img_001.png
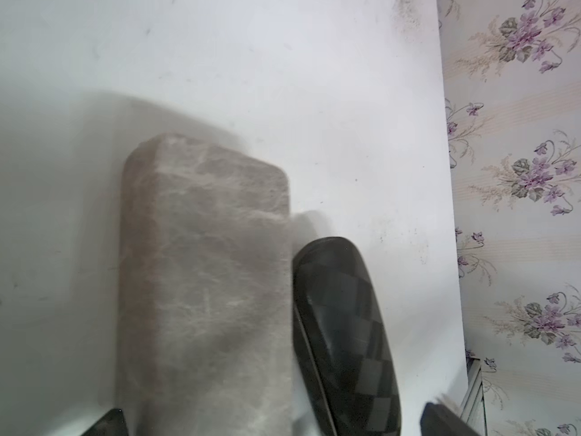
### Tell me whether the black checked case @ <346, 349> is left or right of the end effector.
Right.

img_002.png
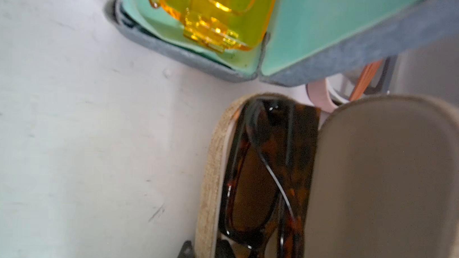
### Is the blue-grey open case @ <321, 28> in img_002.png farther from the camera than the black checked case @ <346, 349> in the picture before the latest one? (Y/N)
N.

